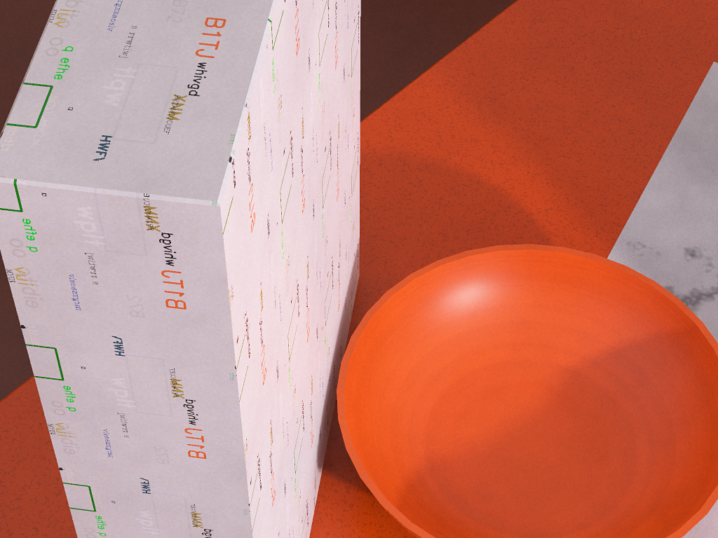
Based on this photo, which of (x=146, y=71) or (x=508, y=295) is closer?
(x=146, y=71)

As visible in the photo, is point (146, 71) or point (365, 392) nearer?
point (146, 71)

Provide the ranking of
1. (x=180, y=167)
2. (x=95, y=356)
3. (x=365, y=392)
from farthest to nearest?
1. (x=365, y=392)
2. (x=95, y=356)
3. (x=180, y=167)

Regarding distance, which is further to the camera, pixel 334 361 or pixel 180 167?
pixel 334 361

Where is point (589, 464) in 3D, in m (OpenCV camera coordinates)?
(0.093, 0.079, 0.630)

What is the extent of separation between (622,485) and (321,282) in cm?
16.1

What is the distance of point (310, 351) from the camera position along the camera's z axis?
1.783 feet

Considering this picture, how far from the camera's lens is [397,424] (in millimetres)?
634

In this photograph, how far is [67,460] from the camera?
43.6 centimetres

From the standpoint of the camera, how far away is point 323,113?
0.505 metres

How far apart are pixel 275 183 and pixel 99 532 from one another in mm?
125

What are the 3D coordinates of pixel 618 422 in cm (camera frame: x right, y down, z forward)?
(10.7, 6.4, 64.3)

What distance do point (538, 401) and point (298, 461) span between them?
0.142 meters

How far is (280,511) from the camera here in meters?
0.511

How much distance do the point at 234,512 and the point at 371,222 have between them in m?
0.293

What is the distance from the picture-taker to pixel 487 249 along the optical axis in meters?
0.658

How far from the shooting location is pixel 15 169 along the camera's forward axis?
349 millimetres

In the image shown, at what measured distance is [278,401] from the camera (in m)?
0.475

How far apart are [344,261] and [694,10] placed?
0.293 m

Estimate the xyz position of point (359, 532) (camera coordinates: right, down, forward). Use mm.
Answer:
(0, 104, 615)

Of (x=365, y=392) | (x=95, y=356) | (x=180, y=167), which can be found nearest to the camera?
(x=180, y=167)

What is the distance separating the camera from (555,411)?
2.122 feet

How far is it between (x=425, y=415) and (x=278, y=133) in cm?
25.4
